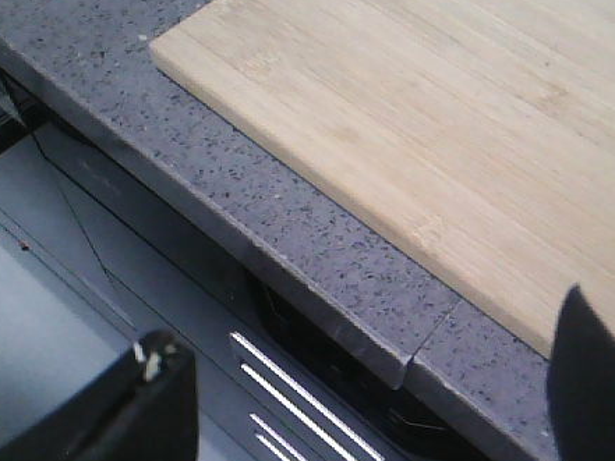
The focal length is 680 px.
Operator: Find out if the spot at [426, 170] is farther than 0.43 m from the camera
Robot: No.
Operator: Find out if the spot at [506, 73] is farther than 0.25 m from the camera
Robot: Yes.
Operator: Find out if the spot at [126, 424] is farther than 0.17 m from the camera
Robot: No.
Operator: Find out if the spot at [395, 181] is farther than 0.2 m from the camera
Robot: Yes.
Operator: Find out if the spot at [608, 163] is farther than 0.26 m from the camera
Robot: Yes.
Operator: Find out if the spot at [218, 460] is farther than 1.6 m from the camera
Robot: No.
